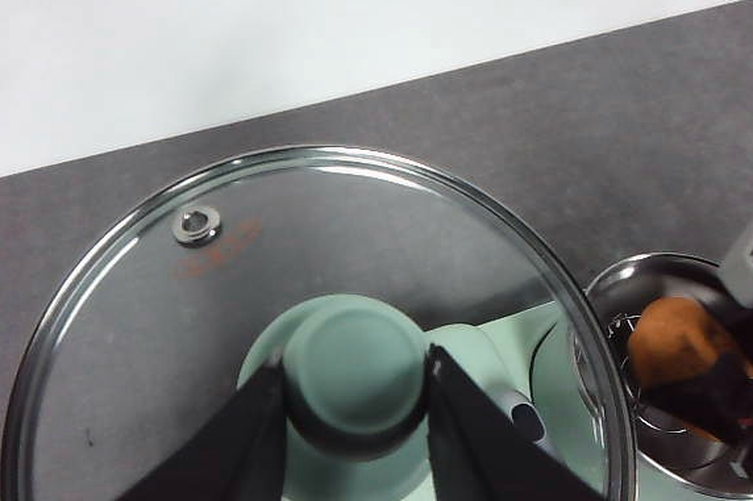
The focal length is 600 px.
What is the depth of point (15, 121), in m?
0.541
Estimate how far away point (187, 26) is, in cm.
52.3
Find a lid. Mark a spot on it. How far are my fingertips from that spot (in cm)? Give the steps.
Where the fingertips would meet: pixel (360, 371), depth ≈ 12.3 cm
Lid: pixel (212, 254), depth ≈ 18.9 cm
Ahead = object depth - fingertip depth = 18.9 - 12.3 = 6.6 cm
Right of the fingertips ≈ -4.6 cm
Down from the fingertips ≈ -2.1 cm
Total distance = √(ahead² + right² + down²) = √(6.6² + (-4.6)² + (-2.1)²) = 8.3 cm
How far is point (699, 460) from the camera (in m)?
0.413
